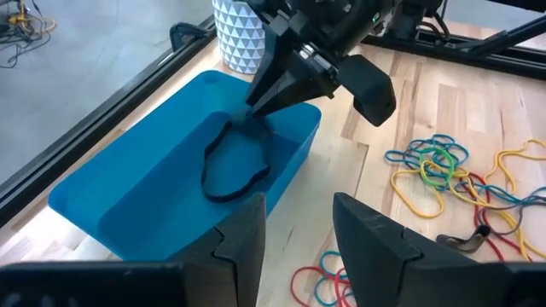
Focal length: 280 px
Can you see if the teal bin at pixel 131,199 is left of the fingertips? yes
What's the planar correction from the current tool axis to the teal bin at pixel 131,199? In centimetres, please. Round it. 19 cm left, then 11 cm down
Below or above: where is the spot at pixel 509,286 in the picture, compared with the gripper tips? below
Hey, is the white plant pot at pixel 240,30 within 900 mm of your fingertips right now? yes
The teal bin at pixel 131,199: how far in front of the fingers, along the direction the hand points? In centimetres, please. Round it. 20 cm
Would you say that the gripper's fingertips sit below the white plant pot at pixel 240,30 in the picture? yes
